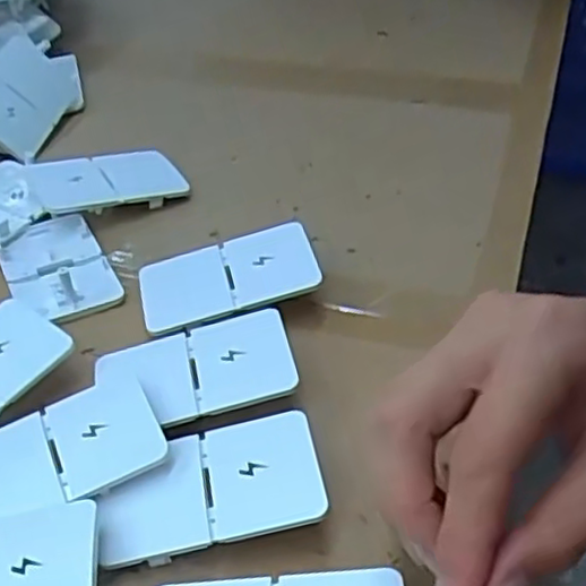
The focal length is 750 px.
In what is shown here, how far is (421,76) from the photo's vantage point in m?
0.59

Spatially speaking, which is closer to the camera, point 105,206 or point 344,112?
point 105,206

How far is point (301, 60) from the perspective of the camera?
1.992 feet

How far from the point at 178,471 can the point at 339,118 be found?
310 millimetres

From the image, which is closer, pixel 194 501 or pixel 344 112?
pixel 194 501

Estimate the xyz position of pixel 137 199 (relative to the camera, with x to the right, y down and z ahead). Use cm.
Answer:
(-9.0, -5.1, 43.8)

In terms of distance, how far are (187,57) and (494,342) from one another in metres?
0.46

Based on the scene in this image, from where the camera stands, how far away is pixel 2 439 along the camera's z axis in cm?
29.6

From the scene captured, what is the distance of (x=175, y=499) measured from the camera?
0.27m

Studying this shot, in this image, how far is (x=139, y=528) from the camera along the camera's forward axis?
262 mm

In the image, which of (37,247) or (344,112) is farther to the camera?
(344,112)

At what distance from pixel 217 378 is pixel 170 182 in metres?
0.17

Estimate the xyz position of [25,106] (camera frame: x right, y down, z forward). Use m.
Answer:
(-0.178, -0.119, 0.510)

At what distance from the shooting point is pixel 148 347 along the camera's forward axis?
0.34 m

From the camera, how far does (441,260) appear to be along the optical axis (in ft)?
1.38

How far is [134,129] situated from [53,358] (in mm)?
260

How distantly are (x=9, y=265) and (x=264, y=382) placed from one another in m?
0.18

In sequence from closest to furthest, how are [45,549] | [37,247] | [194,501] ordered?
[45,549], [194,501], [37,247]

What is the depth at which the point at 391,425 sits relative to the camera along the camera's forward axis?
22.0cm

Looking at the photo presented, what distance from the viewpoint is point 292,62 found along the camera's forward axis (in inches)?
23.79

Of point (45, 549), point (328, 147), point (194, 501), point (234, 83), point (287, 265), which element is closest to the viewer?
point (45, 549)

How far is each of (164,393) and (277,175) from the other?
0.644ft

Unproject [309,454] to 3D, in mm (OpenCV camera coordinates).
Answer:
(6, 61, 278)
